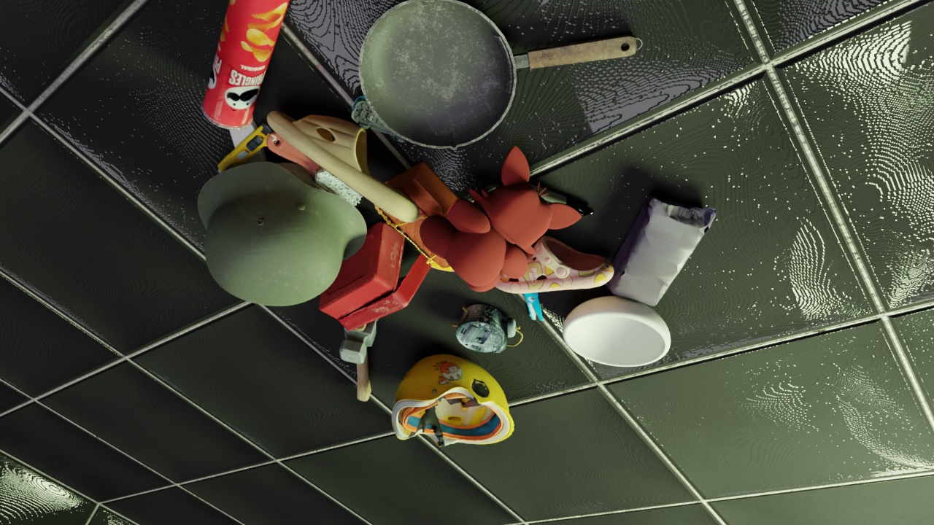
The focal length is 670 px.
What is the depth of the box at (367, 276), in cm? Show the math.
Opposite edges: (404, 240), (340, 323)
Real size across the view ≈ 17.7 cm
Size in pixels = sqrt((404 - 340)^2 + (323 - 240)^2) = 105 px
Distance = focal length * real size / size in pixels = 670 * 17.7 / 105 = 112.9 cm
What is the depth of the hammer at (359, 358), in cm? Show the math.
Opposite edges: (369, 323), (363, 401)
Real size across the view ≈ 16.0 cm
Size in pixels = sqrt((369 - 363)^2 + (401 - 323)^2) = 78 px
Distance = focal length * real size / size in pixels = 670 * 16.0 / 78 = 137.4 cm
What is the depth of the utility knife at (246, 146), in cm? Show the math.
Opposite edges: (220, 172), (267, 131)
Real size across the view ≈ 9.7 cm
Size in pixels = sqrt((267 - 220)^2 + (172 - 131)^2) = 62 px
Distance = focal length * real size / size in pixels = 670 * 9.7 / 62 = 104.8 cm
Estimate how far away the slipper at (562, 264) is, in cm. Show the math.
Opposite edges: (498, 283), (614, 273)
Real size across the view ≈ 18.4 cm
Size in pixels = sqrt((614 - 498)^2 + (283 - 273)^2) = 116 px
Distance = focal length * real size / size in pixels = 670 * 18.4 / 116 = 106.3 cm
